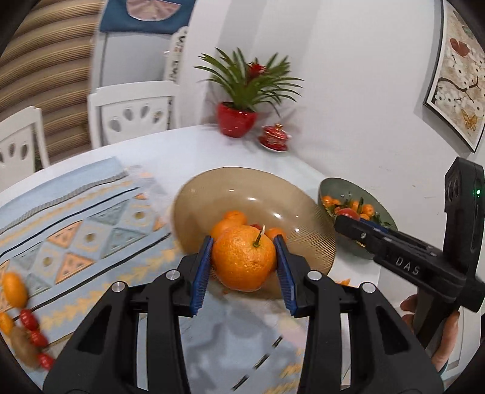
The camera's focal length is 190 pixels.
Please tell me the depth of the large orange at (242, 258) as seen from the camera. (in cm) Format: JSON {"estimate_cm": 9.5}
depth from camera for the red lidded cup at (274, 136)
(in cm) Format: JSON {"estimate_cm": 61.8}
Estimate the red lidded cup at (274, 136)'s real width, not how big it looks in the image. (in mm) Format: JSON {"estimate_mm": 102}
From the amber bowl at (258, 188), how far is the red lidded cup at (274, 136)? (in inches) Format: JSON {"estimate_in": 11.9}
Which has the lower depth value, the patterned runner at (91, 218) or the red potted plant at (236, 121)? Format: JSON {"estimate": "patterned runner"}
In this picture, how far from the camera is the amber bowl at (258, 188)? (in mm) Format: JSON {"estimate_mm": 392}
